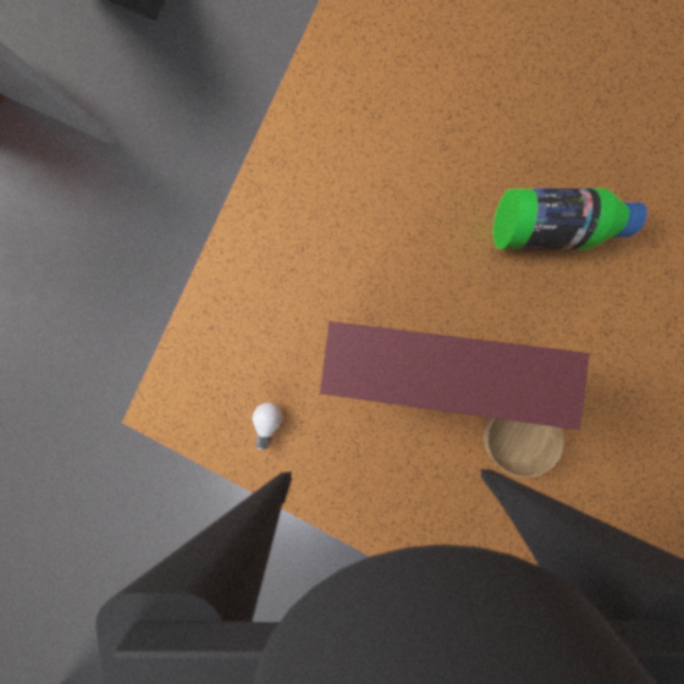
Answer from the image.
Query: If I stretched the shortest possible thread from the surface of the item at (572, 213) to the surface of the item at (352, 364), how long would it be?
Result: 9.4 centimetres
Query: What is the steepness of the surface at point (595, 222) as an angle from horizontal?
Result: 27 deg
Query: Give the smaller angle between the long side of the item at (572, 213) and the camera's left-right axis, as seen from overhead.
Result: 2 deg
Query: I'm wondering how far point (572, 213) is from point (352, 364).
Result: 23.1 centimetres
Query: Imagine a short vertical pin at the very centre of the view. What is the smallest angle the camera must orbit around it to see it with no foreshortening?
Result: 86 deg
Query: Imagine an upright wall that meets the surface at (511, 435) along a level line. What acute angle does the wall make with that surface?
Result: 90 deg
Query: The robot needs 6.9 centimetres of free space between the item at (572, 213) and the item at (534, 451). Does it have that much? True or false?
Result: true
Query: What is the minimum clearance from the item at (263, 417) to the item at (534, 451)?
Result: 19.9 centimetres
